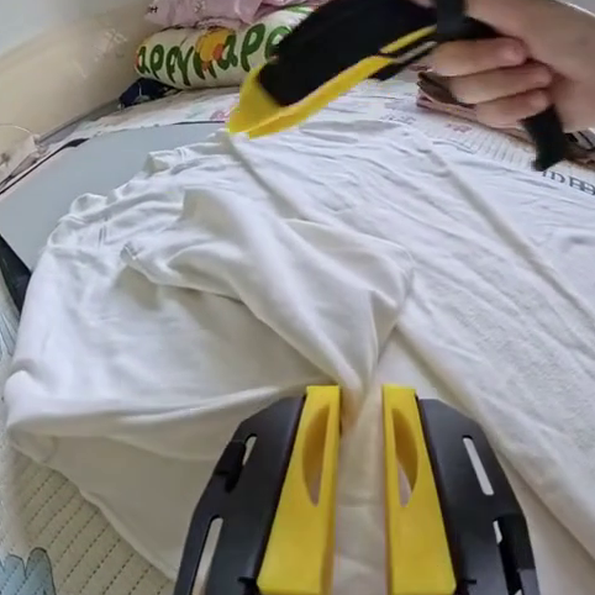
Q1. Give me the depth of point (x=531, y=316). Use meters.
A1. 0.256

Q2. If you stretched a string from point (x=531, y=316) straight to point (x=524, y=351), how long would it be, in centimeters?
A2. 4.4

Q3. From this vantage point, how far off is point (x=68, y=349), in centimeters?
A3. 31.2

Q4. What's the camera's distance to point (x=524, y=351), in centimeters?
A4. 23.1

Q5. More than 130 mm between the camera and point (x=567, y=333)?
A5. Yes

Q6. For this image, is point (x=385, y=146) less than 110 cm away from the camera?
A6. Yes

